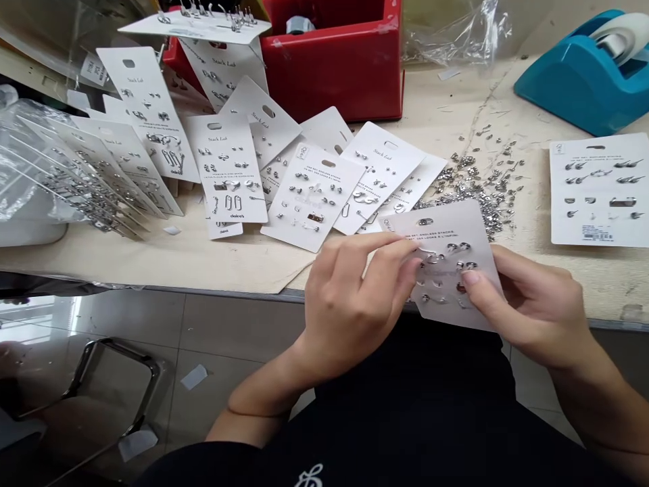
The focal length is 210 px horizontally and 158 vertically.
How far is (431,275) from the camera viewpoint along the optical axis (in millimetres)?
157

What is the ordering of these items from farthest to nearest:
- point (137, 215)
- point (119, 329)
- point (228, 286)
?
point (119, 329)
point (137, 215)
point (228, 286)

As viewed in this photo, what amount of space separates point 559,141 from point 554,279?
199mm

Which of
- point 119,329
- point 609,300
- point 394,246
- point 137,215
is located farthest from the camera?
point 119,329

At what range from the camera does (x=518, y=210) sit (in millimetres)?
184

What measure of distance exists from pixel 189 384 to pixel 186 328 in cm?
40.4

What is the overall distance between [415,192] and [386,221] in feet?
0.276

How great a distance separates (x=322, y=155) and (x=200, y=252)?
0.743 ft

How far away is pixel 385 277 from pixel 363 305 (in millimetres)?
24

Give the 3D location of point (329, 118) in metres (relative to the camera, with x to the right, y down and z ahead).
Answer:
(0.007, -0.168, 0.219)

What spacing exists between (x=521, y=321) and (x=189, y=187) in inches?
15.35

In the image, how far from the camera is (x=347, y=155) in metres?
0.209

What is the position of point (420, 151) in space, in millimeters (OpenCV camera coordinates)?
(94, -118, 194)

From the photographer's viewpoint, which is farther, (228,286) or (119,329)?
(119,329)

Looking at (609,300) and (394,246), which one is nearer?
(394,246)

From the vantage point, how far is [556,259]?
172 mm

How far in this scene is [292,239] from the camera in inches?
9.99

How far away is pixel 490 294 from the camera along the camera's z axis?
0.113 metres

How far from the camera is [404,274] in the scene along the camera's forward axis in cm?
14.2

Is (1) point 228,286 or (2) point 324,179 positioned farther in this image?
(1) point 228,286

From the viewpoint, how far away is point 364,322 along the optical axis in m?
0.119

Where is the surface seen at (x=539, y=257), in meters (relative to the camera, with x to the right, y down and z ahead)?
(0.214, 0.019, 0.177)

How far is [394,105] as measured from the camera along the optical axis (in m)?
0.233
